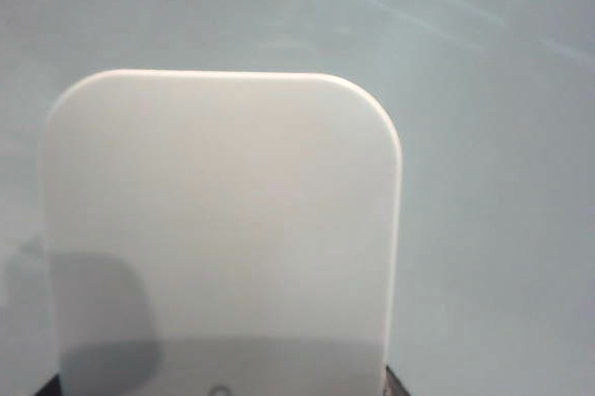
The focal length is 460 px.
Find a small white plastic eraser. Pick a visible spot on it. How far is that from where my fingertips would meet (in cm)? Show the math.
Where the fingertips would meet: at (229, 377), depth: about 9.6 cm
Small white plastic eraser: at (222, 205), depth: about 7.9 cm
Ahead = object depth - fingertip depth = 7.9 - 9.6 = -1.7 cm
Right of the fingertips: about 0.0 cm
Down from the fingertips: about -3.6 cm
Distance = sqrt(ahead^2 + right^2 + down^2) = sqrt((-1.7)^2 + 0.0^2 + (-3.6)^2) = 4.0 cm
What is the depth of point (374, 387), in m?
0.087
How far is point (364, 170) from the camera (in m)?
0.079
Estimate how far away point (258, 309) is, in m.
0.083
